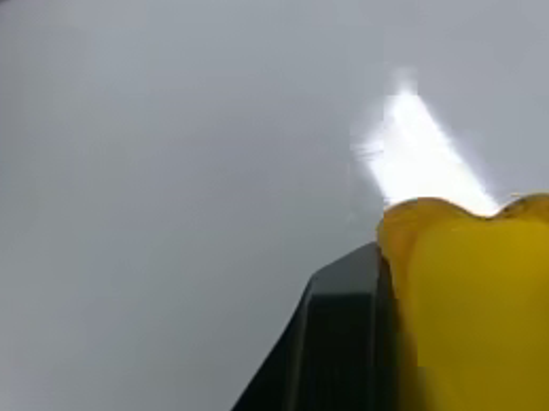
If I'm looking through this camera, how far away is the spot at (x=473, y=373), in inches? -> Roughly 3 in from the viewpoint.
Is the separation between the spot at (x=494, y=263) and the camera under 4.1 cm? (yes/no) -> no
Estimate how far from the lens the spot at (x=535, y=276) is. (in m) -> Roughly 0.09 m from the viewpoint.
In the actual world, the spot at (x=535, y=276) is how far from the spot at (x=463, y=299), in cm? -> 1 cm
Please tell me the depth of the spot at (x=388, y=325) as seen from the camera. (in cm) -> It's 8 cm away.
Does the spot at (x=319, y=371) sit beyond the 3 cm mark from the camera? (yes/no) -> yes
